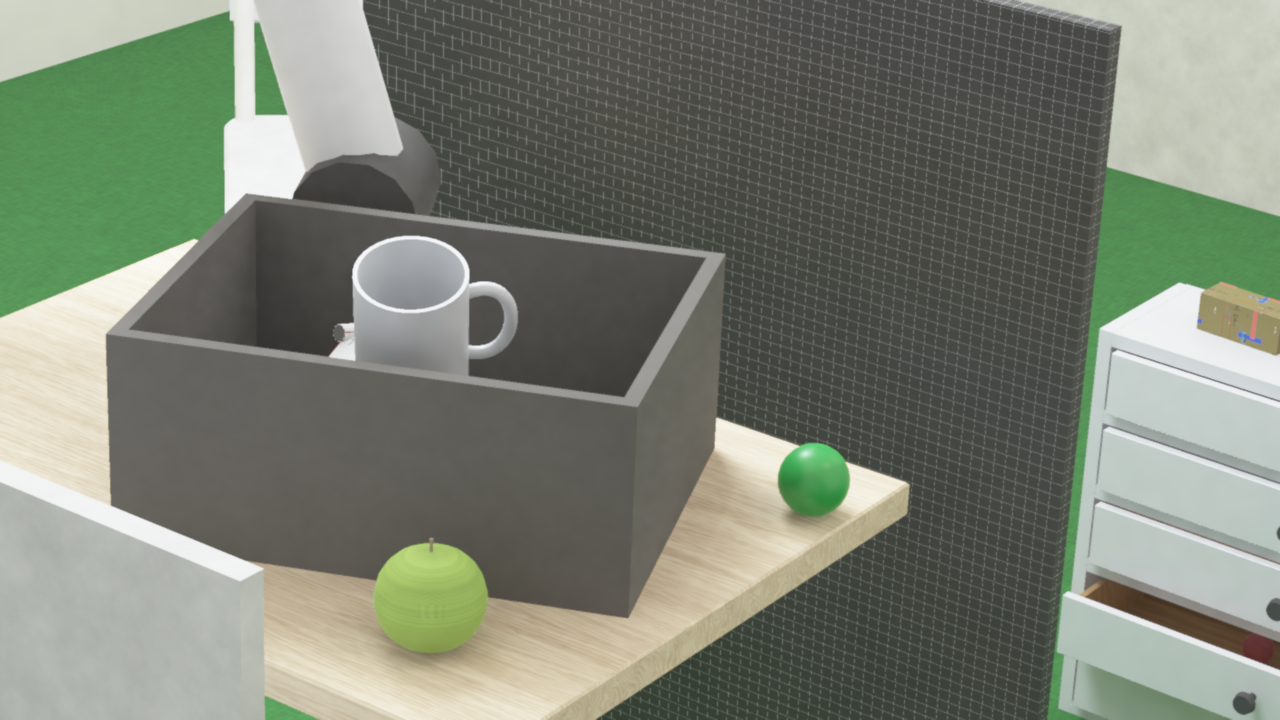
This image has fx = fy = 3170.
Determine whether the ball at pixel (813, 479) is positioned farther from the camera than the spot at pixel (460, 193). no
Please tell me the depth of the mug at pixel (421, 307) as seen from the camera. 2.40 m
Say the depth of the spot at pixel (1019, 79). 2.65 m
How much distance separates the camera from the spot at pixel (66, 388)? 2.63 m
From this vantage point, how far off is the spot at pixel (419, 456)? 2.29 m
